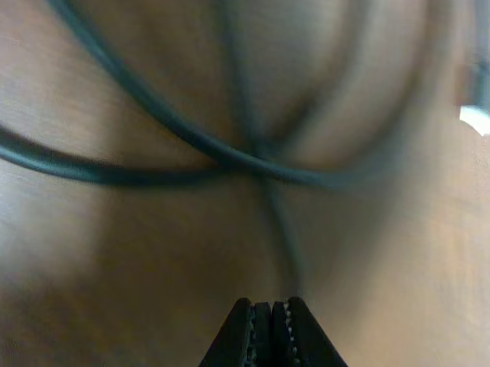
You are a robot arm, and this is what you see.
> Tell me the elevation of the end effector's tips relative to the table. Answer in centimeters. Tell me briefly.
The tips are 2.1 cm up.
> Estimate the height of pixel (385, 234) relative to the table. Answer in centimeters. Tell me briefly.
It's 0.0 cm up.
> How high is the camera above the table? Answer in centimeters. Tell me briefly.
It's 9.4 cm up.
